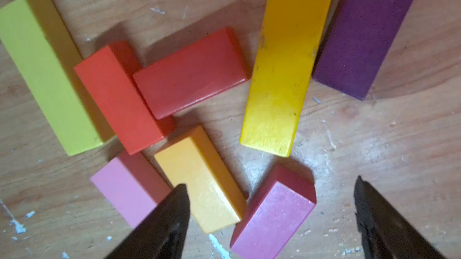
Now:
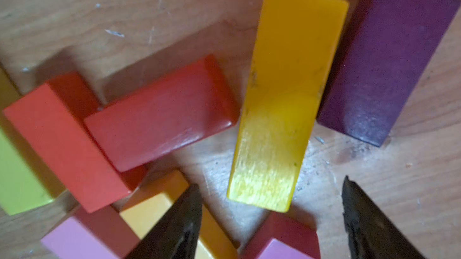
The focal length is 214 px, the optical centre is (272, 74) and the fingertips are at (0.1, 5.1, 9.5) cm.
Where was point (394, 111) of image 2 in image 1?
[374, 69]
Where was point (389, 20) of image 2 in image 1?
out of view
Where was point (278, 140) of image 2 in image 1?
[281, 93]
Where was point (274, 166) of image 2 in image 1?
[277, 115]
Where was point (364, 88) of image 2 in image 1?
[349, 50]
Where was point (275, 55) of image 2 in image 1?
[279, 21]
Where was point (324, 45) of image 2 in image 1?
[316, 14]
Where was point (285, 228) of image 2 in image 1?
[287, 176]
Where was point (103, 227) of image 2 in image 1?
[139, 170]
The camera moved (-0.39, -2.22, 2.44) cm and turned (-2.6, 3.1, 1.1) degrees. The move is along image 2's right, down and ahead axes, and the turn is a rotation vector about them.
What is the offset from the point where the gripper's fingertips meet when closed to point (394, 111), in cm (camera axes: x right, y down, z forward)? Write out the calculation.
In image 1: (374, 69)
Lens distortion: small
Without the rotation = (374, 69) rotated by (2.6, -3.1, -1.1) degrees = (360, 58)
Disparity in y = 58 − 111 = -53 px
Pixels from centre = 58 − 74 = -16 px
Depth = (focal length × move down − pixels from centre × move ahead) / disparity = (214 × (-2.22) − (-16) × 2.44) / (-53) = (-475.08 − (-39.04)) / (-53) = -436.04 / (-53) = 8.2 cm
Right of the camera = (x − centre x) × depth / focal length = (394 − 272) × 8.2 / 214 = 4.7 cm
Down from the camera = (y − centre y) × depth / focal length = (111 − 74) × 8.2 / 214 = 1.4 cm
Offset = (right, down, depth) − fingertips = (4.7, 1.4, 8.2) − (0.1, 5.1, 9.5) = (4.6, -3.7, -1.3) cm
Is that point where the fingertips would close? no
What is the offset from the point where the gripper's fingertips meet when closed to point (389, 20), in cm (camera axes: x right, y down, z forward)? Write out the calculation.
In image 1: out of view, so can't triangulate
Estimated depth ≈ 7.6 cm
Right of the camera = (x − centre x) × depth / focal length = (389 − 272) × 7.6 / 214 = 4.2 cm
Down from the camera = (y − centre y) × depth / focal length = (20 − 74) × 7.6 / 214 = -1.9 cm
Offset = (right, down, depth) − fingertips = (4.2, -1.9, 7.6) − (0.1, 5.1, 9.5) = (4.1, -7.0, -1.9) cm
Is that point where the fingertips would close? no
